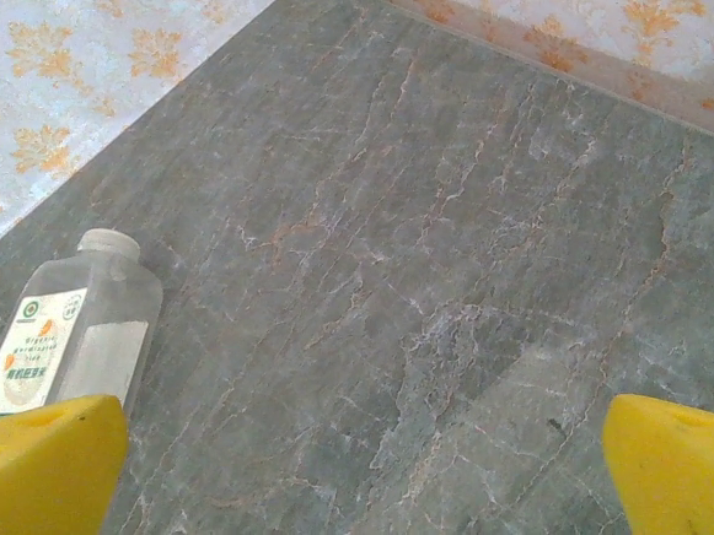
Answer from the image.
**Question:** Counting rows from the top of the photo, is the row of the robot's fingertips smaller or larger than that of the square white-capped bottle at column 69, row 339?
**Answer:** larger

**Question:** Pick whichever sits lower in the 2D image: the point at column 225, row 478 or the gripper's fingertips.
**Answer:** the point at column 225, row 478

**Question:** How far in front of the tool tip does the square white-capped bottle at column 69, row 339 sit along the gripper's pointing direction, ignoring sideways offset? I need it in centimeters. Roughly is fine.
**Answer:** 16

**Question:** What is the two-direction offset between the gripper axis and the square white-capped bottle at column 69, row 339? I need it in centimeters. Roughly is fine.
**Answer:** 17 to the left, then 10 down

